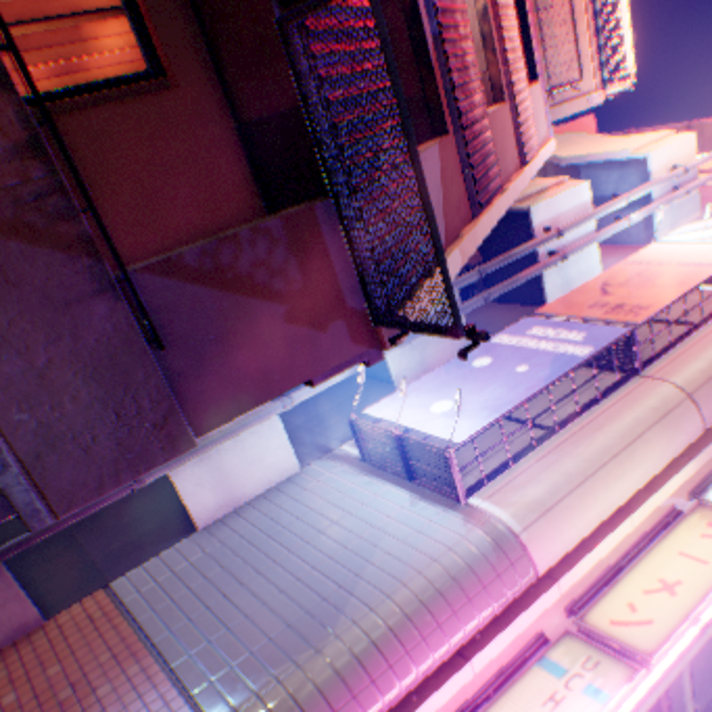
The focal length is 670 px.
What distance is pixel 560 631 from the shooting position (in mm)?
8923

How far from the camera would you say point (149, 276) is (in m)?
5.13

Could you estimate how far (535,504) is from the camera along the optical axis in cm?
938

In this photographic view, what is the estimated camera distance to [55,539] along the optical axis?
43.0ft

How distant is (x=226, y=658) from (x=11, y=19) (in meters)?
6.80

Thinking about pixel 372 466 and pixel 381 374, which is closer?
pixel 372 466

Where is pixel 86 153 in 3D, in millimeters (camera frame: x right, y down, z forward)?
(-2066, -1544, 6018)

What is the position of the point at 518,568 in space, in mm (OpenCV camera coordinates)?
(2281, 2987, 8824)

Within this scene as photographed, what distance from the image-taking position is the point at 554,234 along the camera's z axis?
1484 centimetres

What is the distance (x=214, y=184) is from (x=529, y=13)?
36.6 ft

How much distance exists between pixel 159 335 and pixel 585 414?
808 centimetres

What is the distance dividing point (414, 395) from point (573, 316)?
12.4 ft

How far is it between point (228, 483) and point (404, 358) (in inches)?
165

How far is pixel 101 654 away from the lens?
9305 mm

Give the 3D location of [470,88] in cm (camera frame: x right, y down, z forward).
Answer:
(166, -363, 972)

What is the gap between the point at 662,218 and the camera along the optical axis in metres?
17.6

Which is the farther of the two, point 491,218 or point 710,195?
point 710,195

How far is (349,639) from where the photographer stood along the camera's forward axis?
798 centimetres

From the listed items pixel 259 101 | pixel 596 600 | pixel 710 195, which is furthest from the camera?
pixel 710 195

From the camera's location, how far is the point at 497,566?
344 inches

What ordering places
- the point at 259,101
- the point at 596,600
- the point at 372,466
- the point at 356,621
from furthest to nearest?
the point at 372,466 > the point at 596,600 > the point at 356,621 > the point at 259,101

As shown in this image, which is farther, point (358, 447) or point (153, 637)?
point (358, 447)

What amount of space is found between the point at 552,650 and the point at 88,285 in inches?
294
